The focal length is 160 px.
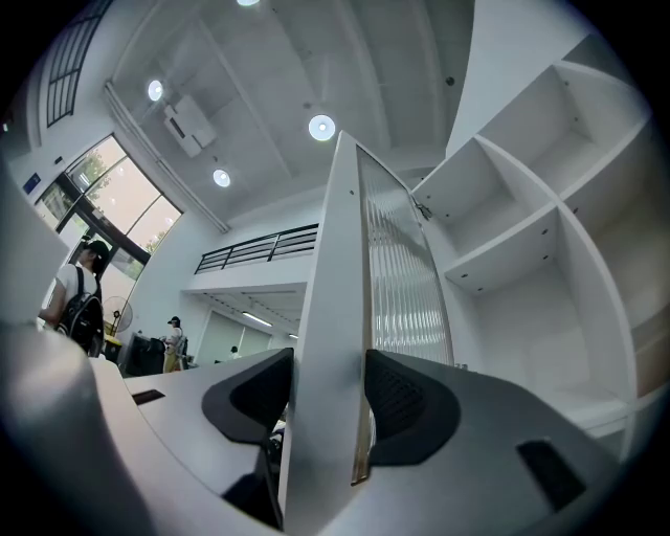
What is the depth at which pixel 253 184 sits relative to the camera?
4074mm

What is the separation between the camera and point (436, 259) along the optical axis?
31.3 cm

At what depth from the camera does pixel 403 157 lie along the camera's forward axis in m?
3.056

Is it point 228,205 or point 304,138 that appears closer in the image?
point 304,138

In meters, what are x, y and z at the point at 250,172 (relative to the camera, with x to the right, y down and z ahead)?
(-2.261, -2.935, 3.745)

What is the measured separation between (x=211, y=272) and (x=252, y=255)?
48.59 inches

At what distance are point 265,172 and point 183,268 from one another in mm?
3587

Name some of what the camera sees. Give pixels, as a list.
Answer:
- ribbed glass pane (407,282)
- cabinet door (326,273)
- white shelving (523,241)

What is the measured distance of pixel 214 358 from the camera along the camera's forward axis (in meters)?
3.904

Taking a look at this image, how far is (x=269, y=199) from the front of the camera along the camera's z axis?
4.168 metres

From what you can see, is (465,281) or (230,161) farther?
(230,161)

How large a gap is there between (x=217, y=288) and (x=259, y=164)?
134.19 inches

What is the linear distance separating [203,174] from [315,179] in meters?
3.464

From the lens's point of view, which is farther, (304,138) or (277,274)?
(304,138)

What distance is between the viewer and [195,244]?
3.905 metres

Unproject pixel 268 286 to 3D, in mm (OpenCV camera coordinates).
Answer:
(-1010, 181, 2482)

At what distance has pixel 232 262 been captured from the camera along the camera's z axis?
3407 mm

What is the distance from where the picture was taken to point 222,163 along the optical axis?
3.411 meters
